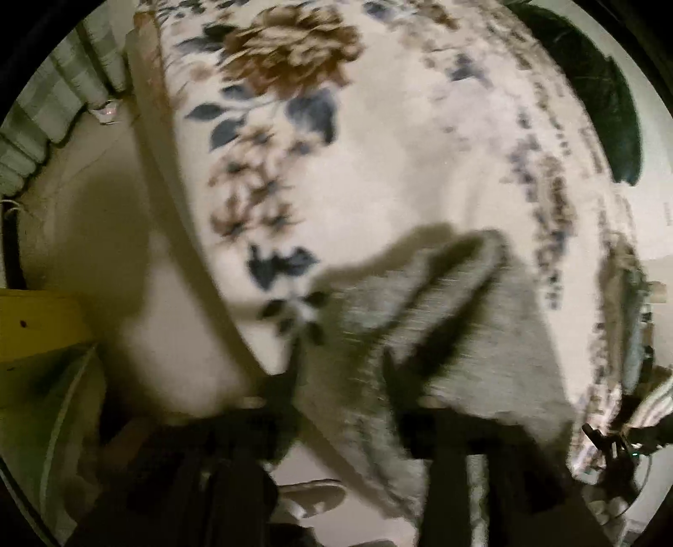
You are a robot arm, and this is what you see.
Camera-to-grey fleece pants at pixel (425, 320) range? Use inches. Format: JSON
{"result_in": 6.8}
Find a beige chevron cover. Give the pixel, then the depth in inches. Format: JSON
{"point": null, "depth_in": null}
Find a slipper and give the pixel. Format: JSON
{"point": [311, 497]}
